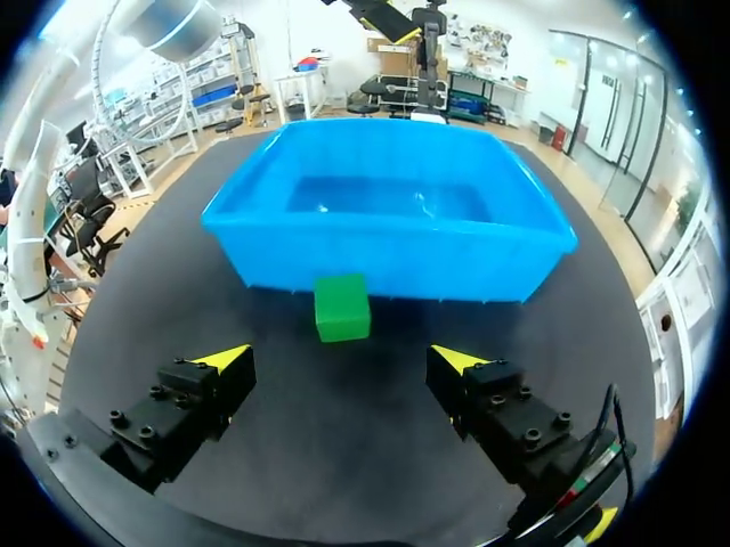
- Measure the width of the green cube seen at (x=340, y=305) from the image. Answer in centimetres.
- Approximately 3.0 centimetres.
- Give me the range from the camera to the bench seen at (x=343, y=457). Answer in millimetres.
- Roughly 98 millimetres.
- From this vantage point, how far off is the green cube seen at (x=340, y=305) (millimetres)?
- 131 millimetres, roughly.
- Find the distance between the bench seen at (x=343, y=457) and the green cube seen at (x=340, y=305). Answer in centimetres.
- Close to 8.6 centimetres.
